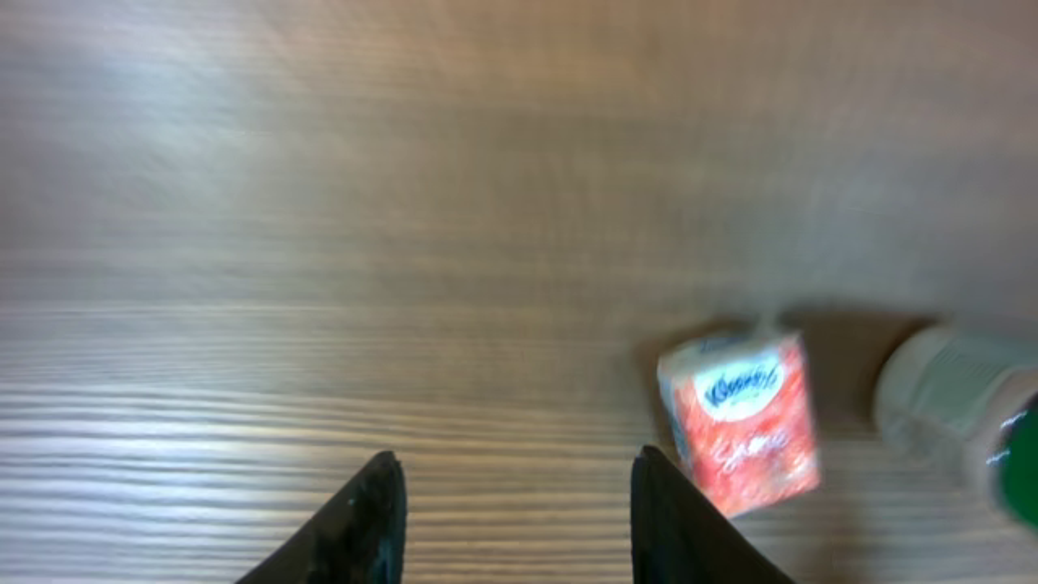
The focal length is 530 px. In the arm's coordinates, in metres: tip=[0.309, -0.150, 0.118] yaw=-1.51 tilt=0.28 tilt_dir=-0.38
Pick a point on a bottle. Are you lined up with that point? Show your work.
Bottle: at (957, 388)
Going straight down, the gripper lands at: (480, 313)
Gap right in the picture ≈ 0.190 m
Gap up in the picture ≈ -0.026 m
Picture right, in the arm's axes = (cos(yaw), sin(yaw)) = (cos(-1.51), sin(-1.51)) = (0.061, -0.998)
Picture up, in the arm's axes = (-sin(yaw), cos(yaw)) = (0.998, 0.061)
Move = gap right * picture right + gap up * picture up = 0.190 * (0.061, -0.998) + (-0.026) * (0.998, 0.061) = (-0.014, -0.191) m
Target = tip + move = (0.309, -0.150) + (-0.014, -0.191) = (0.295, -0.341) m
Length of the move = sqrt((-0.014)^2 + (-0.191)^2) = 0.192 m
Lined up (within 0.02 m)? 0.192 >= 0.02, so no
